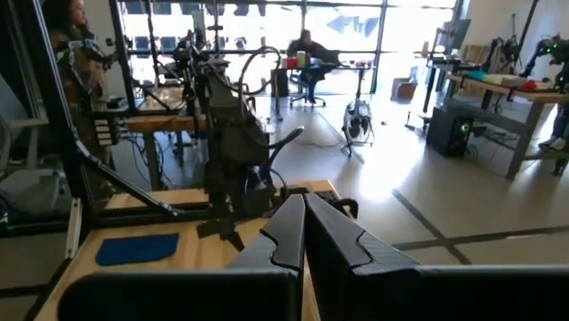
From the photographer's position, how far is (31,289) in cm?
164.7

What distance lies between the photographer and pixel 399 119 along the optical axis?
4.703 metres

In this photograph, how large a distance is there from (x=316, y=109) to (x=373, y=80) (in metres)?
1.133

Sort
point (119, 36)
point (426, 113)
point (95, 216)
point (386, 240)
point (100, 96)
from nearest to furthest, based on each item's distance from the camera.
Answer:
point (95, 216), point (119, 36), point (100, 96), point (386, 240), point (426, 113)

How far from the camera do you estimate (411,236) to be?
84.93 inches

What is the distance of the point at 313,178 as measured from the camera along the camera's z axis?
2943mm

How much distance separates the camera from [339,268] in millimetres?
68

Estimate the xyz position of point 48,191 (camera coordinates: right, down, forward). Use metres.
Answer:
(-1.996, 0.259, 2.450)

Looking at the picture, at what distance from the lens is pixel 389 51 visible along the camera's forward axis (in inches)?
195.13

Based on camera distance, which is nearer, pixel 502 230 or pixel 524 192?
pixel 502 230

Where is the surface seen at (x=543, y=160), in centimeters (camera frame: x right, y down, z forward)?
(292.7, 0.6, 333.9)

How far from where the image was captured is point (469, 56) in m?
3.913

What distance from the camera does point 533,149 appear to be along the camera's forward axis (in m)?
3.149

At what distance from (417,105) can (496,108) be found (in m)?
1.690

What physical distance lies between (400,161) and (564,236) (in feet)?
4.860

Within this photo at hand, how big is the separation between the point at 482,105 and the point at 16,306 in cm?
436.3

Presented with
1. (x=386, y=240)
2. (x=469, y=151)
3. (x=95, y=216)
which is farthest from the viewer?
(x=469, y=151)

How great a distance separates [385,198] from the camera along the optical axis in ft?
8.659

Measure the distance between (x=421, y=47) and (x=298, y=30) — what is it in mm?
2079

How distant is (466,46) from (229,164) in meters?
4.651

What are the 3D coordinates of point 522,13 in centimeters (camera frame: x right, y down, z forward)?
(286.3, -176.9, 355.1)

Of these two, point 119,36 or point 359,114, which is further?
point 359,114

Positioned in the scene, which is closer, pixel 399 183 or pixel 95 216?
pixel 95 216
